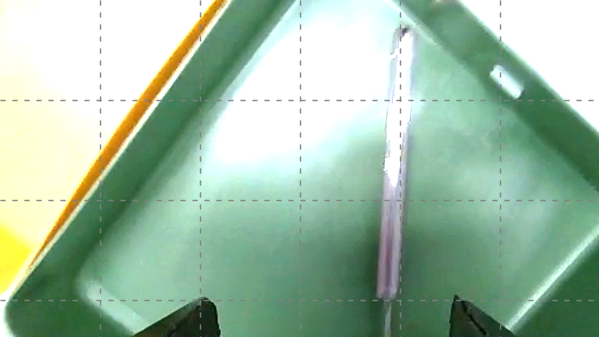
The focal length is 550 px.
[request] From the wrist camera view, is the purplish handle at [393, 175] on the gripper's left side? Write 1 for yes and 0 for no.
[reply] 0
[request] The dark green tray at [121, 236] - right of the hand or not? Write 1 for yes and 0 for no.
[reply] 0
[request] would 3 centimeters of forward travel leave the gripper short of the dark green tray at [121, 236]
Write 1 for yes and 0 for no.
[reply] 1
